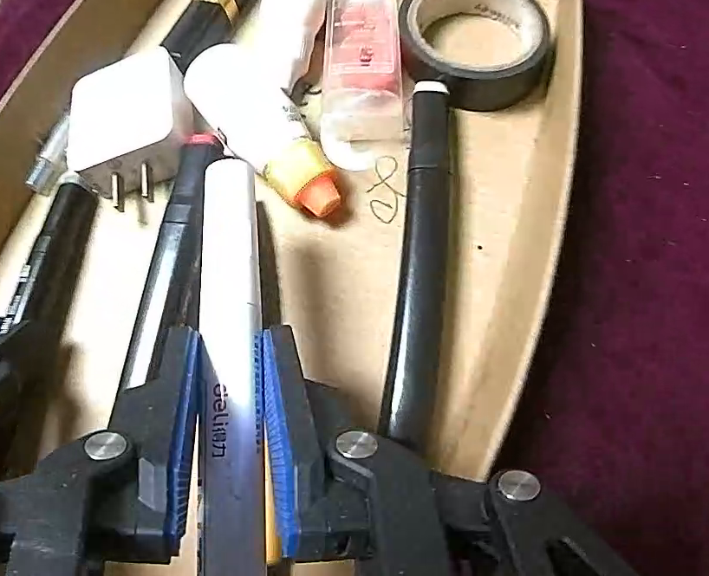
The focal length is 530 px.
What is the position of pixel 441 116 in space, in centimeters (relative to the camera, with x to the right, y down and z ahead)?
(3.0, -5.5, 17.0)

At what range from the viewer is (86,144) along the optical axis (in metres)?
0.173

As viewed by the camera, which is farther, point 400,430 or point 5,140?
point 5,140

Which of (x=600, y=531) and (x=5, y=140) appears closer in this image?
(x=600, y=531)

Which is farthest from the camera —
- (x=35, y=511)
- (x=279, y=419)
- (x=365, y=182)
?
(x=365, y=182)

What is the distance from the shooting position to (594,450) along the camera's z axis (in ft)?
0.473

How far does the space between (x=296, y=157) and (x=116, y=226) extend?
0.077m

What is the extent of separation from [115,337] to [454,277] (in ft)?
0.376

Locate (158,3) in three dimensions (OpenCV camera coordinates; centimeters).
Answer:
(-9.5, -14.4, 23.0)

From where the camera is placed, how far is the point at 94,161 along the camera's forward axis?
0.170m

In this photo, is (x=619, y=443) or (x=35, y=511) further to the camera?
(x=619, y=443)

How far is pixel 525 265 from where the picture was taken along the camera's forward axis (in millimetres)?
145

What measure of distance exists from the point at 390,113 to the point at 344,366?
8.6 cm

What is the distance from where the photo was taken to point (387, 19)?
18.3cm

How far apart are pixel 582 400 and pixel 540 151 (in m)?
0.080

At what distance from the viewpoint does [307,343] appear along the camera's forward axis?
16.3 cm

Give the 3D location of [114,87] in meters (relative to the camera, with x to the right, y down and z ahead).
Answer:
(-0.090, -0.077, 0.180)

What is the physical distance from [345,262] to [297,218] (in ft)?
0.075

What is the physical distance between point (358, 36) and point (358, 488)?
160 mm

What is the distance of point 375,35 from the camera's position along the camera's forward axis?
182 mm

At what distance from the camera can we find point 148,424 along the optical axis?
84 mm

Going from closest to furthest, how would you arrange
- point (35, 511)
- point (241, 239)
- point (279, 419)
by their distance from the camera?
point (35, 511), point (279, 419), point (241, 239)

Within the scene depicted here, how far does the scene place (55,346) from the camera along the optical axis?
0.562 ft
